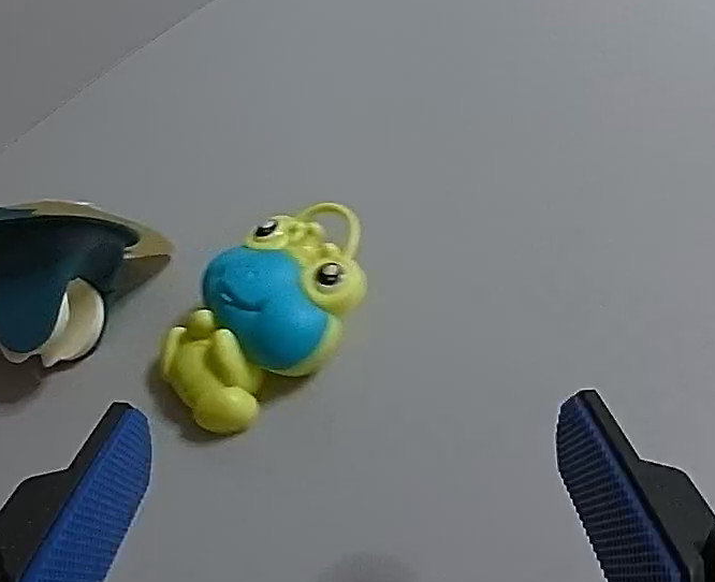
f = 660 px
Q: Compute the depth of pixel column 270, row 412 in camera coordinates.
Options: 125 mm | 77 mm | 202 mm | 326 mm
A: 202 mm
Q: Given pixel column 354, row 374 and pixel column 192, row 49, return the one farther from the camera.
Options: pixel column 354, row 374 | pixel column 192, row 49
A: pixel column 192, row 49
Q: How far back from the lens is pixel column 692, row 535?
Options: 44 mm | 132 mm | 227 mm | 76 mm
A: 76 mm
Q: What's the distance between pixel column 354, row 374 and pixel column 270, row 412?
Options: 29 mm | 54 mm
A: 29 mm
